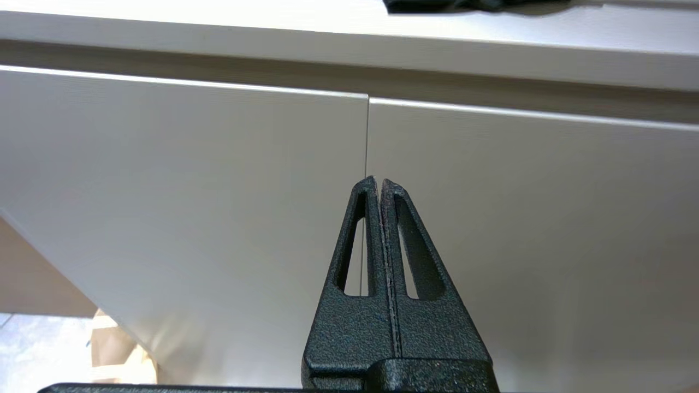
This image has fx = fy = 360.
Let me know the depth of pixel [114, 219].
About 41.0 cm.
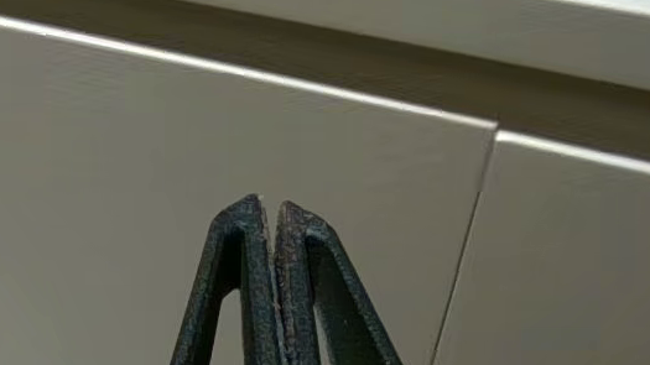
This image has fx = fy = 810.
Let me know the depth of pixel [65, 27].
About 29.8 cm.
